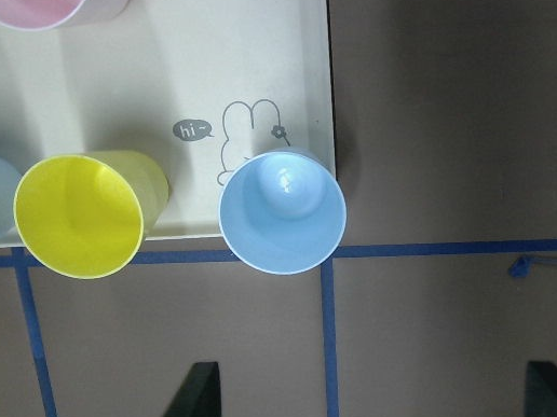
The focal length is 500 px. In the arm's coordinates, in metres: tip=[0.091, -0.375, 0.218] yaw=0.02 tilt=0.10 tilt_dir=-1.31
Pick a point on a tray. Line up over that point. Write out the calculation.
Tray: at (207, 77)
Where the gripper would land: (348, 204)
Gap right in the image ~ -0.100 m
Gap up in the image ~ 0.098 m
Image right, in the arm's axes = (cos(yaw), sin(yaw)) = (cos(0.02), sin(0.02)) = (1.000, 0.020)
Image up, in the arm's axes = (-sin(yaw), cos(yaw)) = (-0.020, 1.000)
Move = gap right * image right + gap up * image up = -0.100 * (1.000, 0.020) + 0.098 * (-0.020, 1.000) = (-0.102, 0.096) m
New position = tip + move = (0.091, -0.375) + (-0.102, 0.096) = (-0.011, -0.279) m
Length of the move = sqrt((-0.102)**2 + 0.096**2) = 0.140 m
Already lined up (within 0.02 m)? 0.140 >= 0.02, so no
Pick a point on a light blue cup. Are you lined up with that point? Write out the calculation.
Light blue cup: at (5, 177)
Where the gripper would land: (348, 204)
Gap right in the image ~ -0.243 m
Gap up in the image ~ 0.033 m
Image right, in the arm's axes = (cos(yaw), sin(yaw)) = (cos(0.02), sin(0.02)) = (1.000, 0.020)
Image up, in the arm's axes = (-sin(yaw), cos(yaw)) = (-0.020, 1.000)
Move = gap right * image right + gap up * image up = -0.243 * (1.000, 0.020) + 0.033 * (-0.020, 1.000) = (-0.244, 0.028) m
New position = tip + move = (0.091, -0.375) + (-0.244, 0.028) = (-0.153, -0.347) m
Length of the move = sqrt((-0.244)**2 + 0.028**2) = 0.246 m
Lined up (within 0.02 m)? 0.246 >= 0.02, so no
